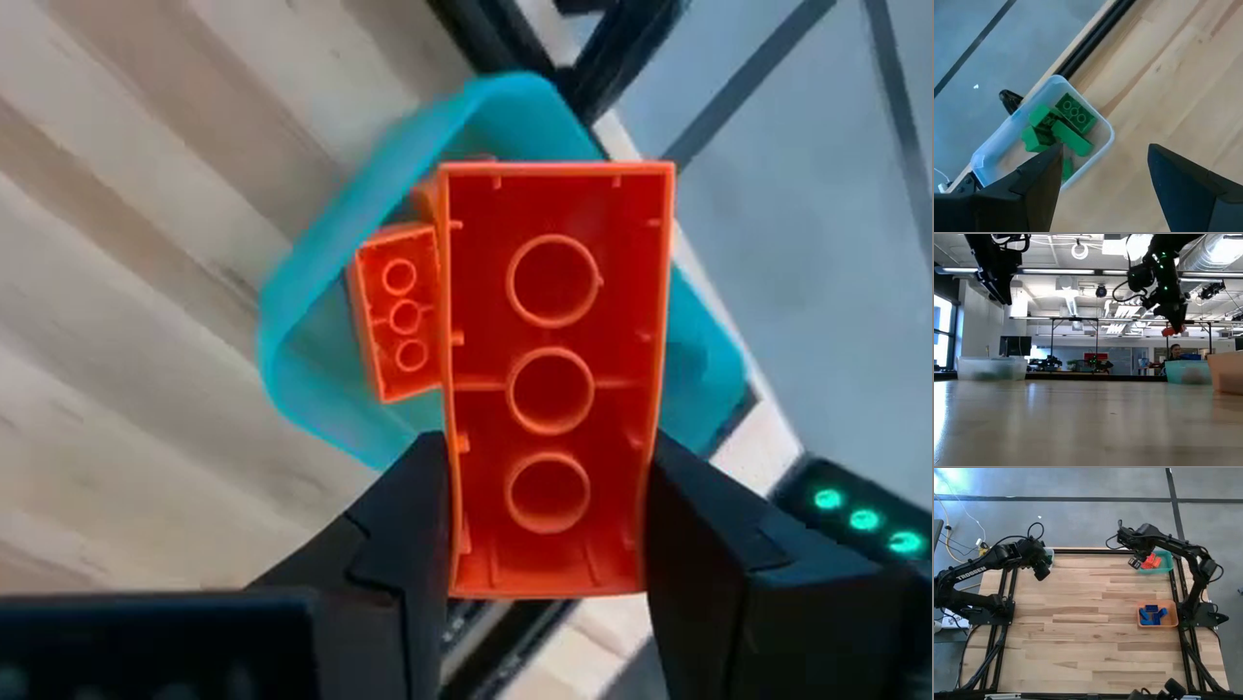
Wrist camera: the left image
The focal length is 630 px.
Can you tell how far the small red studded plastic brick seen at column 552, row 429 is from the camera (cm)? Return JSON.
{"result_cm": 9.0}
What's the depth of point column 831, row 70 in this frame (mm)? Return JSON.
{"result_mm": 1486}
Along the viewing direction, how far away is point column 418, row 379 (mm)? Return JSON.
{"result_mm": 254}
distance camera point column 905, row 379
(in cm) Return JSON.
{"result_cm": 210.2}
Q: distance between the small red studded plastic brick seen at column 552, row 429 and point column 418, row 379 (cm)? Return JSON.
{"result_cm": 16.7}
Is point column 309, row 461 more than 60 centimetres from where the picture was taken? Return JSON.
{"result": false}
